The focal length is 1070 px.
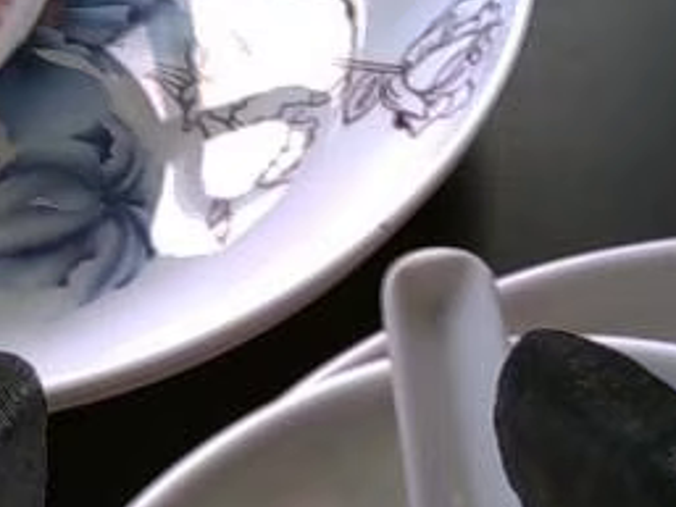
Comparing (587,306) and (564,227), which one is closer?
(587,306)

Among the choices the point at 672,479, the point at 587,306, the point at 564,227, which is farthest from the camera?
the point at 564,227

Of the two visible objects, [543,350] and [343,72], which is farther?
[343,72]

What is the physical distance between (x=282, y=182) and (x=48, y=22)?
2.72 inches

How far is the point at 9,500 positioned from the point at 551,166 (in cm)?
15.8

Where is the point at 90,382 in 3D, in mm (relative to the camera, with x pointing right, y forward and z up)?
(-36, 151, -19)

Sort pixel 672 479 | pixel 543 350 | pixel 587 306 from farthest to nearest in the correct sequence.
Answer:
pixel 587 306 → pixel 543 350 → pixel 672 479

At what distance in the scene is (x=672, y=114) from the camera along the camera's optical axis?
0.230 meters

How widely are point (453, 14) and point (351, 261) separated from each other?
80mm

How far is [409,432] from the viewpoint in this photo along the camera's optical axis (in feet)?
0.444

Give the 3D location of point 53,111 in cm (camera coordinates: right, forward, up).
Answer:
(-6.0, 22.0, 3.0)

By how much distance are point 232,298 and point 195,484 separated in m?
0.065

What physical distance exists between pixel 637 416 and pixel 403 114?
129 millimetres

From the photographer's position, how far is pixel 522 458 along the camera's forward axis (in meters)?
0.103

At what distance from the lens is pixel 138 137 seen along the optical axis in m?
0.218

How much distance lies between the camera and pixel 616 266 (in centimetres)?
15.5

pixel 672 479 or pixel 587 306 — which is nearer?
pixel 672 479

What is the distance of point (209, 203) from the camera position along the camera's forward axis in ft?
0.685

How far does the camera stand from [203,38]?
0.232 m

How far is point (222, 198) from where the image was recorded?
209 mm

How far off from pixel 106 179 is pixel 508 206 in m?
0.079

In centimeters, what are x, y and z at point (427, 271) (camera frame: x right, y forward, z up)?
(1.1, 13.8, -0.2)

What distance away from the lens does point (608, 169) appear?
22.1 centimetres
